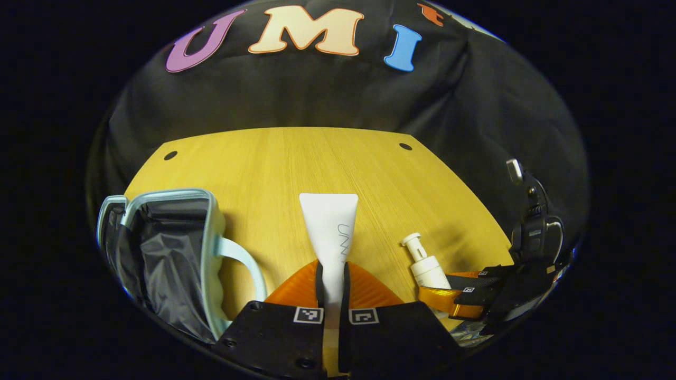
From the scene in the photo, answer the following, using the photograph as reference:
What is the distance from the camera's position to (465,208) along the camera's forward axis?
35.2 cm

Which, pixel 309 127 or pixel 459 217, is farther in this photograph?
pixel 309 127

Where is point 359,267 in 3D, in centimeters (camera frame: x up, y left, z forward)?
(-6.9, -1.9, 12.6)

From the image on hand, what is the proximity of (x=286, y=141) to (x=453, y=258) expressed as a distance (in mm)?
524

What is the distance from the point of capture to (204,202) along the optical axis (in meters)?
0.189

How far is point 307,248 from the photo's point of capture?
23.1 cm

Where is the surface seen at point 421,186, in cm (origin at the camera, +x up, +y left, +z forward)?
(2.1, -21.1, 38.7)

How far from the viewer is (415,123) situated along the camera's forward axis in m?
0.663

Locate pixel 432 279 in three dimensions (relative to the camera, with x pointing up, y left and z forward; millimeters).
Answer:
(-129, -126, 171)

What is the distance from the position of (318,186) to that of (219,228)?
0.204 metres

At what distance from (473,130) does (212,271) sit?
42.16 inches

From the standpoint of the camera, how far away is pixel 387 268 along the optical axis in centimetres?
22.3

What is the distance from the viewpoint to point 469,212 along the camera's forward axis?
342mm

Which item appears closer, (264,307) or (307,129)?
(264,307)

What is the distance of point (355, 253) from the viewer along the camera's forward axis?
0.237m

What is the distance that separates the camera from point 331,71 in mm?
413

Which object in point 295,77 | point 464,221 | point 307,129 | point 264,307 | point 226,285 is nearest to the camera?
point 264,307

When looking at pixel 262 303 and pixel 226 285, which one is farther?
pixel 226 285

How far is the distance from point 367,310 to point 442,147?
0.908 m

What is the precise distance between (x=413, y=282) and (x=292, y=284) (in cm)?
20.3

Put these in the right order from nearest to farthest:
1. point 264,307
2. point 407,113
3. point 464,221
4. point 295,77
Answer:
point 264,307
point 464,221
point 295,77
point 407,113

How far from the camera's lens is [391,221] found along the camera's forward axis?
29.3cm

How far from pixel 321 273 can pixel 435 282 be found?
6.39 inches
